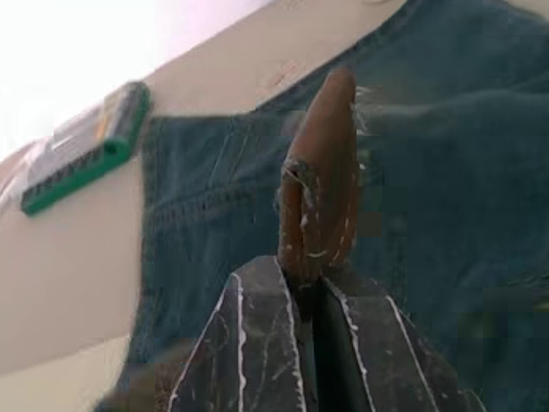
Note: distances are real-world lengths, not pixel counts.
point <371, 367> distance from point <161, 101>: 0.572 meters
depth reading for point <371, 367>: 0.067 meters
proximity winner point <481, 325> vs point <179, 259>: point <481, 325>
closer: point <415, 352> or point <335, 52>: point <415, 352>
